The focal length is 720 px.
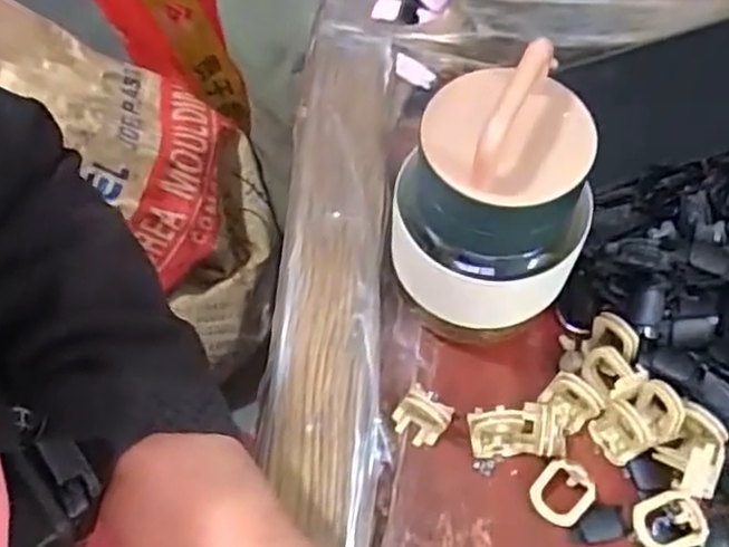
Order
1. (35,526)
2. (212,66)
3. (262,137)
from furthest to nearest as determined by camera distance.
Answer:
(212,66) > (262,137) > (35,526)

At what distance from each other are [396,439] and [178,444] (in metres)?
0.106

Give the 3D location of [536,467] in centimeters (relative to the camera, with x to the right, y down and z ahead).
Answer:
(7.2, 8.1, 30.0)

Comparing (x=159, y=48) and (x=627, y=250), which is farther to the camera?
(x=159, y=48)

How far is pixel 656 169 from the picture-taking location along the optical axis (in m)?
0.337

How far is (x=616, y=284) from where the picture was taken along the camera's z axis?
0.321 metres

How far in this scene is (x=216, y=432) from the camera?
9.52 inches

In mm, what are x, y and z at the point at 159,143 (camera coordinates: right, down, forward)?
(-221, -140, 775)

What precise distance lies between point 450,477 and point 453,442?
15 mm

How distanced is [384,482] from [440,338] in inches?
2.71

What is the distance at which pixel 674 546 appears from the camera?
27.9cm

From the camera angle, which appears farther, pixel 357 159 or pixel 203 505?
pixel 357 159

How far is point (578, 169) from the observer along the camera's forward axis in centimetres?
23.9

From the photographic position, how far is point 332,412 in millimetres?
301

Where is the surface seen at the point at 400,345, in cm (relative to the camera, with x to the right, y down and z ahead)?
(1.6, 3.3, 33.1)

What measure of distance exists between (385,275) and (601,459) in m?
0.124

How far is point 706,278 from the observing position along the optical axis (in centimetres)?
31.0

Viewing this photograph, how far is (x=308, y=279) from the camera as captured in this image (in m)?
0.333

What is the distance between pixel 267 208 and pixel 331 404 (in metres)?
0.612

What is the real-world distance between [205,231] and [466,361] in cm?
54.9

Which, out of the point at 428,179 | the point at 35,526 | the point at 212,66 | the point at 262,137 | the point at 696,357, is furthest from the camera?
the point at 212,66

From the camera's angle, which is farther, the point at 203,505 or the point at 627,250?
the point at 627,250

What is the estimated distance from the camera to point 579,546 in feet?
0.943
